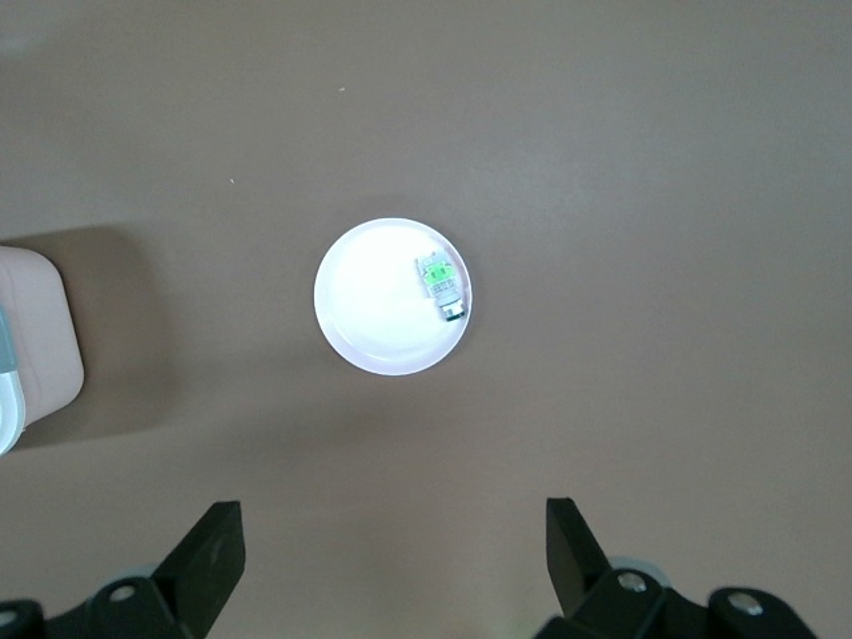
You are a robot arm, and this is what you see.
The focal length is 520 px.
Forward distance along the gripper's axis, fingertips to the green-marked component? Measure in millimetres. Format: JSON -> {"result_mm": 431}
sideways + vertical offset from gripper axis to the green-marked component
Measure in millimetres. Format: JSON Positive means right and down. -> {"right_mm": 31, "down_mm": -53}
